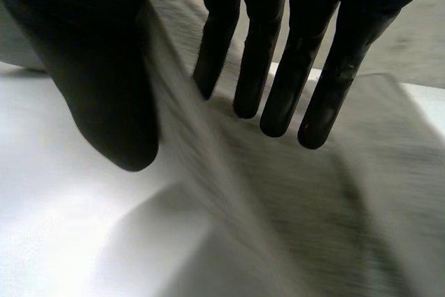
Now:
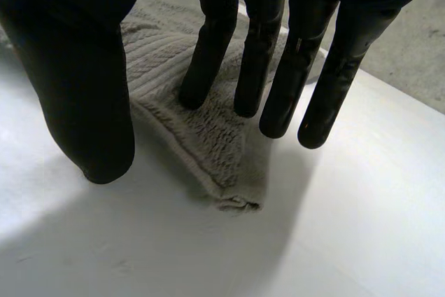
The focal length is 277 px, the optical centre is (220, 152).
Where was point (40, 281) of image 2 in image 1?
out of view
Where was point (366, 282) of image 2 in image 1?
out of view
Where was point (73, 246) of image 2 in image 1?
out of view
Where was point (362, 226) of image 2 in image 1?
out of view
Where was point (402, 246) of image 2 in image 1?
out of view
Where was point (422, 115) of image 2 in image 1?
out of view
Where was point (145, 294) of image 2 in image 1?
out of view
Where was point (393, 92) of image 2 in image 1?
out of view
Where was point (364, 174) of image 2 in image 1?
out of view
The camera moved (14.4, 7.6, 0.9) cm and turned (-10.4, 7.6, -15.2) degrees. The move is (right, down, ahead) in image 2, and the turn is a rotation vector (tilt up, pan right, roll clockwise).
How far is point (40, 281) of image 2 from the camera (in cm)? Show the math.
Same point in image 1: out of view, so can't triangulate
Depth ≈ 18.1 cm
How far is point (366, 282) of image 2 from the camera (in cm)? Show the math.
Same point in image 1: out of view, so can't triangulate
Depth ≈ 25.0 cm
